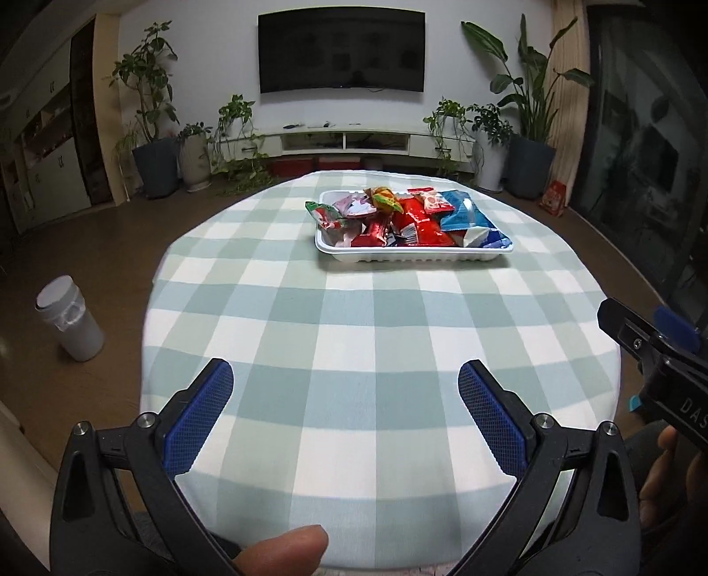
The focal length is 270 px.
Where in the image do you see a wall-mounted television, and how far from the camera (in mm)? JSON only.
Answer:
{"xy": [342, 51], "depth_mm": 1601}

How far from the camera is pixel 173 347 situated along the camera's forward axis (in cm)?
24.0

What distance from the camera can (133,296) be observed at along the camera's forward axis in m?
1.06

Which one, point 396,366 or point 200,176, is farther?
point 200,176

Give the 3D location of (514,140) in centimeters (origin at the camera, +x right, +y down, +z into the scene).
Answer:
(138.2, -117.0, 170.1)

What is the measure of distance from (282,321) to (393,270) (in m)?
0.15

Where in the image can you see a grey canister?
[71, 319]

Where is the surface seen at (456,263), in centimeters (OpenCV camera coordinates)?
(15.0, -2.7, 34.9)

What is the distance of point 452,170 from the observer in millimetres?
1885

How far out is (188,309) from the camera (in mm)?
286

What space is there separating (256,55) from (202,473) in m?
2.57

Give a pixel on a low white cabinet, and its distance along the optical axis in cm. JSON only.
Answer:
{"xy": [354, 140], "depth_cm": 200.6}

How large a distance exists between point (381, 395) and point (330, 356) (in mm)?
59

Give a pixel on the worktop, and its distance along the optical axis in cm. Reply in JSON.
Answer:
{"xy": [376, 319], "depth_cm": 27.3}

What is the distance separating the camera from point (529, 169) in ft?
5.69

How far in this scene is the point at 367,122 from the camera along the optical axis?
6.666 feet

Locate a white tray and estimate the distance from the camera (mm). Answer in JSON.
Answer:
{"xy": [414, 256], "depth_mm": 342}

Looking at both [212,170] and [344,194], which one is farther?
[212,170]

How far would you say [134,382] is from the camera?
719 mm

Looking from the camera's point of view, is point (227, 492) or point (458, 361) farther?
point (458, 361)

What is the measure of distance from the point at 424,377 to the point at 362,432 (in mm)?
73

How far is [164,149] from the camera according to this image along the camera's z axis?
5.749ft
